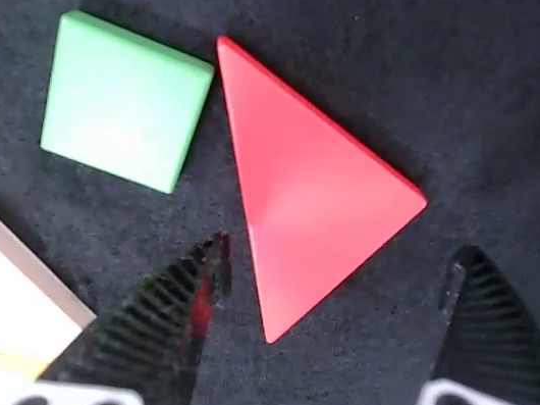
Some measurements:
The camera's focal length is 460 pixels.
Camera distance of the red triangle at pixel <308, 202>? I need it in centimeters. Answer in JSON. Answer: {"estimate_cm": 13.1}
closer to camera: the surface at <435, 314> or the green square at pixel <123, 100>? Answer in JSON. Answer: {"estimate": "green square at pixel <123, 100>"}
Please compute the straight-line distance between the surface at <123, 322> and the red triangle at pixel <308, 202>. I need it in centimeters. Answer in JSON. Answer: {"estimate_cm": 6.0}
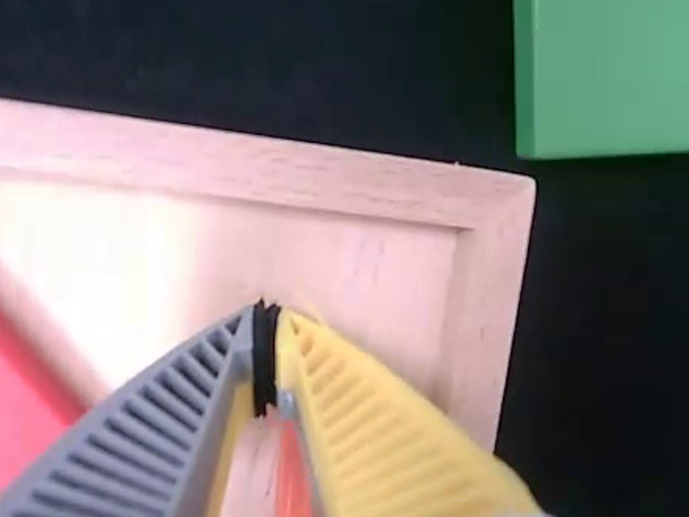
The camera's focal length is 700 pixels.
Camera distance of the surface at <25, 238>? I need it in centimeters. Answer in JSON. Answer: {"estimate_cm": 12.4}
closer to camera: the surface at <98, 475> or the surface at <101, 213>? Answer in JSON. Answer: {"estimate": "surface at <98, 475>"}
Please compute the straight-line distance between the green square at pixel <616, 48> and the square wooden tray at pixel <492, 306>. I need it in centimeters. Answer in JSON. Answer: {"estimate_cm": 5.1}
